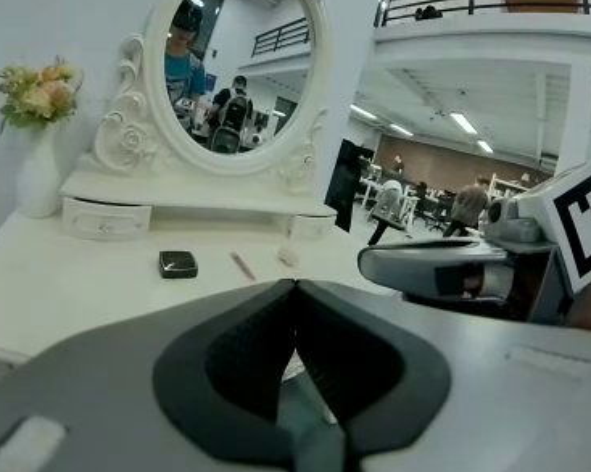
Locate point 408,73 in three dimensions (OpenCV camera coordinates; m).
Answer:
(1.824, -2.444, 3.018)

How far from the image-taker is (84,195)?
0.37 m

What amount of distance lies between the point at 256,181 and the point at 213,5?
511mm

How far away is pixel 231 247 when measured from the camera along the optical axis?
584 millimetres

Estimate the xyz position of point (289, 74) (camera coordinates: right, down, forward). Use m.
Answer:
(-0.019, -0.491, 0.634)

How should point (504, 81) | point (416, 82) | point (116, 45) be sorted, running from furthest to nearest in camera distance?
point (416, 82)
point (504, 81)
point (116, 45)

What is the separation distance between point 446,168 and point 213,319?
6.12 metres

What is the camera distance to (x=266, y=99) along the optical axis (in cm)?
63.8

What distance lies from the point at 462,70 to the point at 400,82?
125.4 cm

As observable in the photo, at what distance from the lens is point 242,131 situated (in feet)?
2.12

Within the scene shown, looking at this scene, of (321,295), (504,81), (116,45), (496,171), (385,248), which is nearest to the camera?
(321,295)

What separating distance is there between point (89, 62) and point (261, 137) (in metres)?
0.51

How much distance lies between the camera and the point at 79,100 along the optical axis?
0.38m

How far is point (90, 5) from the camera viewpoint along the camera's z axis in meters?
0.27

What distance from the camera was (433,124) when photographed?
4242 mm

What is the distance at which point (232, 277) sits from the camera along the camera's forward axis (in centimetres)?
47.9

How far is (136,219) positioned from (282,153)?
455mm

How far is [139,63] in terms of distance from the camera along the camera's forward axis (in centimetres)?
38.3

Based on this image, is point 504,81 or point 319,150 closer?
point 319,150

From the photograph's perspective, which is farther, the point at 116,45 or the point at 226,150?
the point at 226,150

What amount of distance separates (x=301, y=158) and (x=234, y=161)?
24.1cm

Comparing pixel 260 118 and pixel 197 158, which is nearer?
pixel 197 158

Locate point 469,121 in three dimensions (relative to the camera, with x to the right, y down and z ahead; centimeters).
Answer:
(336.2, -196.9, 368.4)
